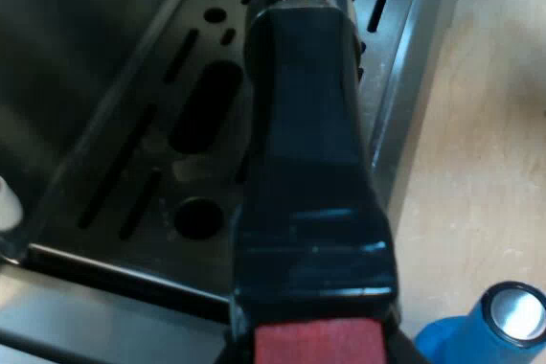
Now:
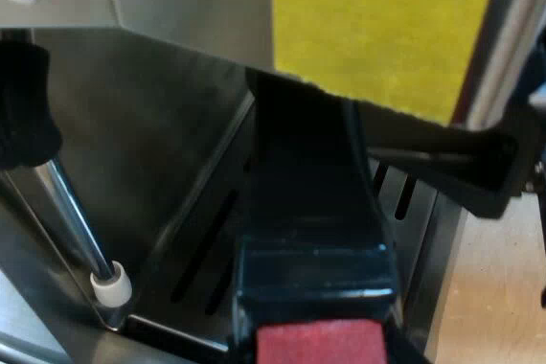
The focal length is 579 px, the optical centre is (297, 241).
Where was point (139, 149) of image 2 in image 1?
[15, 41]
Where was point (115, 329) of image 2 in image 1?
[15, 262]
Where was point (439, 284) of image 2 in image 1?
[388, 191]
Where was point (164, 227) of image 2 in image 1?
[69, 146]
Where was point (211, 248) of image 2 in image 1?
[126, 168]
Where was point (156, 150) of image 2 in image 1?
[42, 47]
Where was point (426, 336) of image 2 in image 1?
hidden
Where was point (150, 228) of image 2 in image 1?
[49, 145]
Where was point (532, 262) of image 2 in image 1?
[496, 174]
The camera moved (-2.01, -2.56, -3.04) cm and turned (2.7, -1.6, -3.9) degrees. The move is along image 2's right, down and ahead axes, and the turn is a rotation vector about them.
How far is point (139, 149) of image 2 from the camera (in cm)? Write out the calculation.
Match in image 1: (15, 41)
Lens distortion: small
Without the rotation = (15, 41) rotated by (-2.7, 1.6, 3.9) degrees = (52, 56)
Parallax in y = 56 − 149 = -93 px
Pixels from centre = 56 − 241 = -185 px
Depth = (focal length × move down − pixels from centre × move ahead) ÷ parallax = (579 × (-2.56) − (-185) × (-3.04)) ÷ (-93) = (-1482.24 − 562.4) ÷ (-93) = -2044.64 ÷ (-93) = 22.0 cm
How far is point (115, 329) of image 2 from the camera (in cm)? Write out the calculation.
Match in image 1: (15, 262)
Lens distortion: small
Without the rotation = (15, 262) rotated by (-2.7, 1.6, 3.9) degrees = (33, 270)
Parallax in x = 33 − 115 = -82 px
Pixels from centre = 33 − 297 = -264 px
Depth = (focal length × move right − pixels from centre × move ahead) ÷ parallax = (579 × (-2.01) − (-264) × (-3.04)) ÷ (-82) = (-1163.79 − 802.56) ÷ (-82) = -1966.35 ÷ (-82) = 24.0 cm
